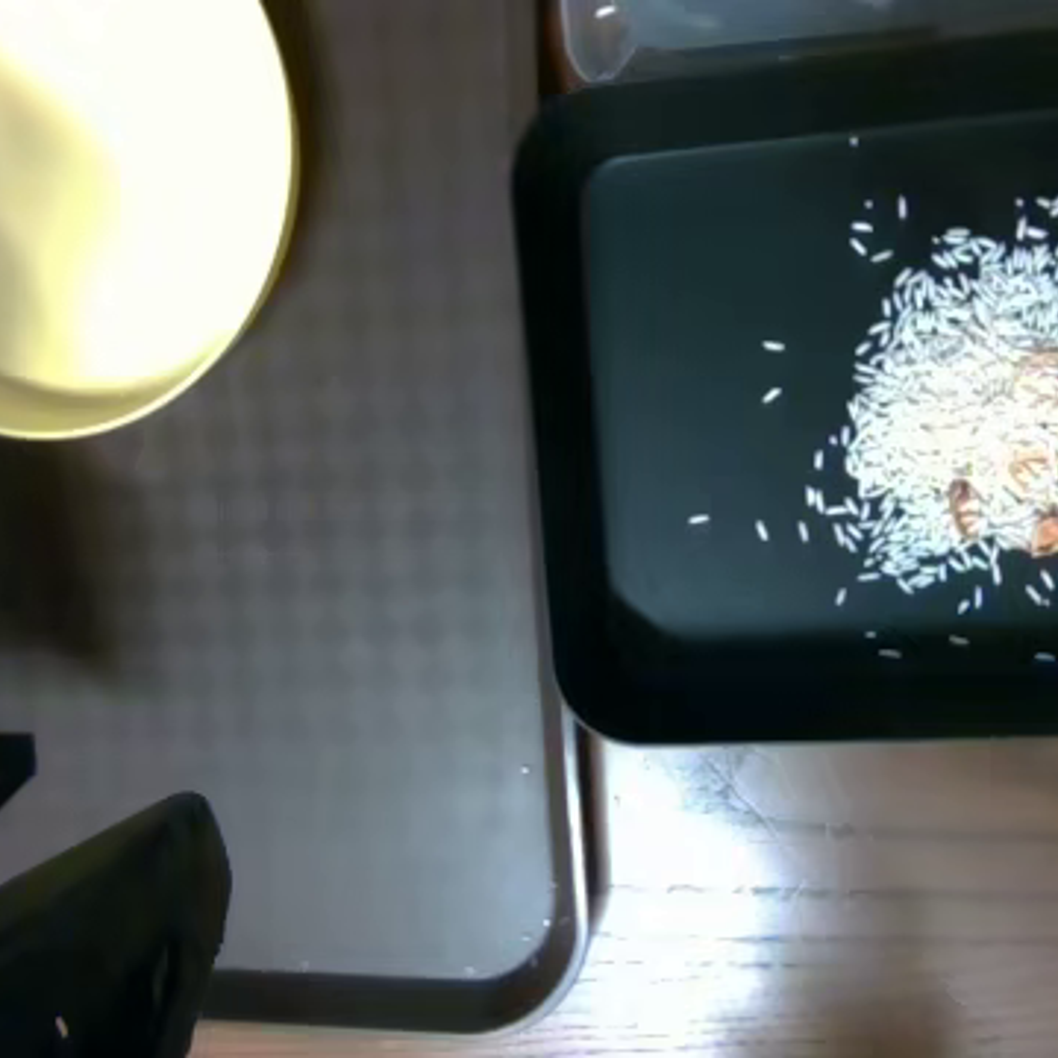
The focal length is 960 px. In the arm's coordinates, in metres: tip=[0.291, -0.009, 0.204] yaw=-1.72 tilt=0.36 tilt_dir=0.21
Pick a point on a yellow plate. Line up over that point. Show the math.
Yellow plate: at (33, 145)
Going straight down, the gripper lands at: (765, 572)
Offset right in the picture ≈ -0.248 m
Offset up in the picture ≈ 0.140 m
Picture right, in the arm's axes = (cos(yaw), sin(yaw)) = (cos(-1.72), sin(-1.72)) = (-0.149, -0.989)
Picture up, in the arm's axes = (-sin(yaw), cos(yaw)) = (0.989, -0.149)
Move = offset right * picture right + offset up * picture up = -0.248 * (-0.149, -0.989) + 0.140 * (0.989, -0.149) = (0.175, 0.224) m
New position = tip + move = (0.291, -0.009) + (0.175, 0.224) = (0.466, 0.215) m
Length of the move = sqrt(0.175^2 + 0.224^2) = 0.284 m
Lined up already (within 0.02 m)? 0.284 >= 0.02, so no
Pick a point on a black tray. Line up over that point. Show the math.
Black tray: at (695, 180)
Going straight down, the gripper lands at: (765, 572)
Offset right in the picture ≈ -0.023 m
Offset up in the picture ≈ 0.122 m
Picture right, in the arm's axes = (cos(yaw), sin(yaw)) = (cos(-1.72), sin(-1.72)) = (-0.149, -0.989)
Picture up, in the arm's axes = (-sin(yaw), cos(yaw)) = (0.989, -0.149)
Move = offset right * picture right + offset up * picture up = -0.023 * (-0.149, -0.989) + 0.122 * (0.989, -0.149) = (0.124, 0.005) m
New position = tip + move = (0.291, -0.009) + (0.124, 0.005) = (0.415, -0.004) m
Length of the move = sqrt(0.124^2 + 0.005^2) = 0.124 m
Lined up already (within 0.02 m)? 0.124 >= 0.02, so no
